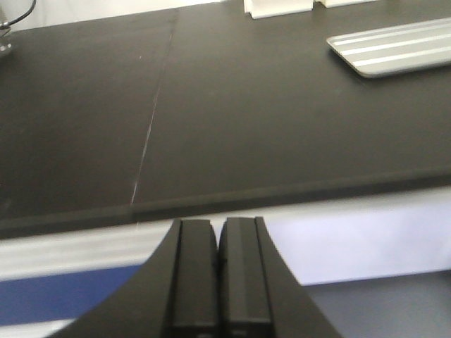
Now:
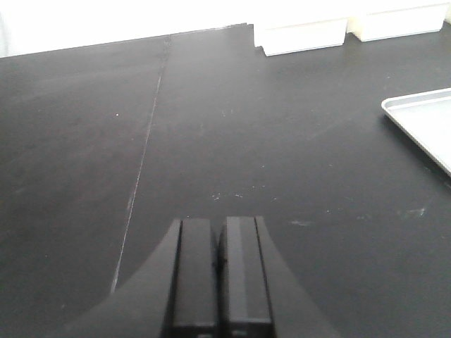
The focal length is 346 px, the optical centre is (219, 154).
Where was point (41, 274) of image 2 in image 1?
[102, 128]
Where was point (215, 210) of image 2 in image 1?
[209, 98]
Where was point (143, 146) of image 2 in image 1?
[161, 72]
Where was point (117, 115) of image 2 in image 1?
[140, 57]
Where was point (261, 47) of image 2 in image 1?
[249, 13]
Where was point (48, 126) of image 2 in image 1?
[90, 64]
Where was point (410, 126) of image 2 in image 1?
[344, 53]
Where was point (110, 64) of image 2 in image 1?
[132, 27]
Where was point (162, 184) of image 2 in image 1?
[175, 89]
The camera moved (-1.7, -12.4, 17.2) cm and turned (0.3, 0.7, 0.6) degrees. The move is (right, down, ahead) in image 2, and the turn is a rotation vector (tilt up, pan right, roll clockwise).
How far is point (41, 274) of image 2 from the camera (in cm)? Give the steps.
In image 1: (102, 128)
Lens distortion: small
Without the rotation = (102, 128) rotated by (-0.3, -0.7, -0.6) degrees = (97, 131)
Shift in y = 131 − 274 = -143 px
Pixels from centre = 131 − 154 = -23 px
Depth = (focal length × move down − pixels from centre × move ahead) ÷ shift = (346 × (-12.4) − (-23) × 17.2) ÷ (-143) = (-4290.4 − (-395.6)) ÷ (-143) = -3894.8 ÷ (-143) = 27.2 cm
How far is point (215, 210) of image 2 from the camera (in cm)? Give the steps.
In image 1: (209, 98)
Lens distortion: small
Without the rotation = (209, 98) rotated by (-0.3, -0.7, -0.6) degrees = (204, 100)
Shift in y = 100 − 210 = -110 px
Pixels from centre = 100 − 154 = -54 px
Depth = (focal length × move down − pixels from centre × move ahead) ÷ shift = (346 × (-12.4) − (-54) × 17.2) ÷ (-110) = (-4290.4 − (-928.8)) ÷ (-110) = -3361.6 ÷ (-110) = 30.6 cm
